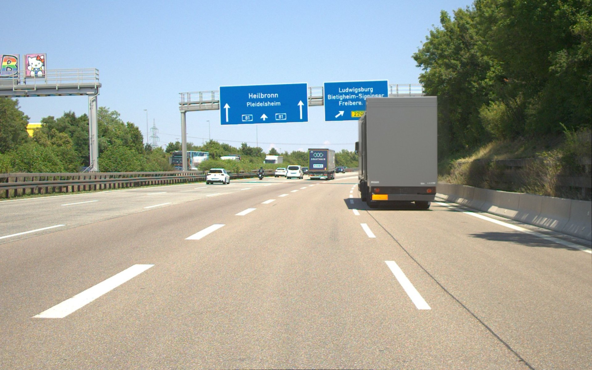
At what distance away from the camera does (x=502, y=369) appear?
325 inches

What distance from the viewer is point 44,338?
9.49 meters

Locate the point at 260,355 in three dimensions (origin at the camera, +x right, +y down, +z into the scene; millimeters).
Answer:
(-277, 1442, 8797)

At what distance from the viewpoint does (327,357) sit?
877 centimetres

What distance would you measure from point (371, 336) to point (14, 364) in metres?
3.30

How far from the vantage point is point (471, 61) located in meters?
62.3

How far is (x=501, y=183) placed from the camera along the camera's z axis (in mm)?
44888

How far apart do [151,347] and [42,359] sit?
104 centimetres

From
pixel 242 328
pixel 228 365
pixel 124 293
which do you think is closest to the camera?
pixel 228 365

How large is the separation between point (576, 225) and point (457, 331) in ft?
53.5

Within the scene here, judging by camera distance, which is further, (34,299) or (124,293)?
(124,293)

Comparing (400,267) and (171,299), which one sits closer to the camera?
(171,299)

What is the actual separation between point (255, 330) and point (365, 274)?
5545 mm

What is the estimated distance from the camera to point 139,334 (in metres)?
9.82

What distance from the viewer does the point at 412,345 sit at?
936 centimetres

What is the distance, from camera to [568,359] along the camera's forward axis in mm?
8704

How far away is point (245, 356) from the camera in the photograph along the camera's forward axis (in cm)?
870

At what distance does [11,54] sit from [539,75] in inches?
1644

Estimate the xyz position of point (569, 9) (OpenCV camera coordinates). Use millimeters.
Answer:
(9118, -5663, 34958)

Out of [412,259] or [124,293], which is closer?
[124,293]

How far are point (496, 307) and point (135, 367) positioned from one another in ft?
16.9

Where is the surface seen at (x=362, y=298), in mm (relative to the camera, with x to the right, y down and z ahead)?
(831, 1407, 12816)

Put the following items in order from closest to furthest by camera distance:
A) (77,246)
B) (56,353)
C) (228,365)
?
(228,365), (56,353), (77,246)
